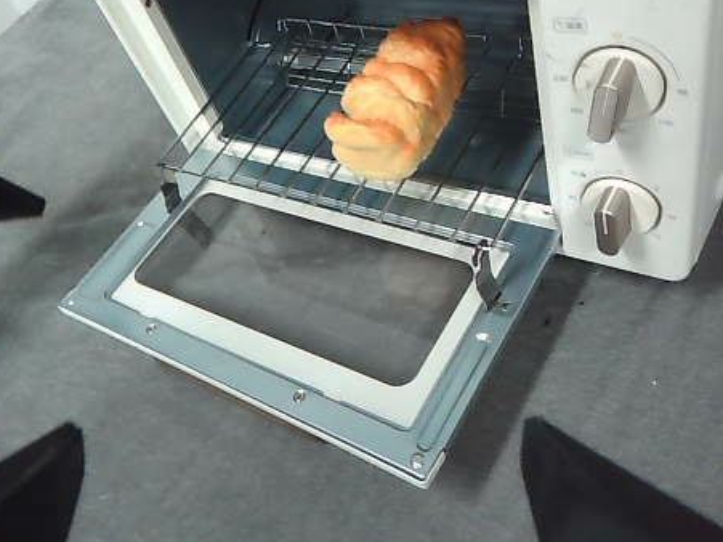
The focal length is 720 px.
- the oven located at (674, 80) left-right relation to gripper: Right
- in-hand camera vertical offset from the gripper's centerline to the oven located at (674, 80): Up 3.8cm
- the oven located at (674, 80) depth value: 28.4cm
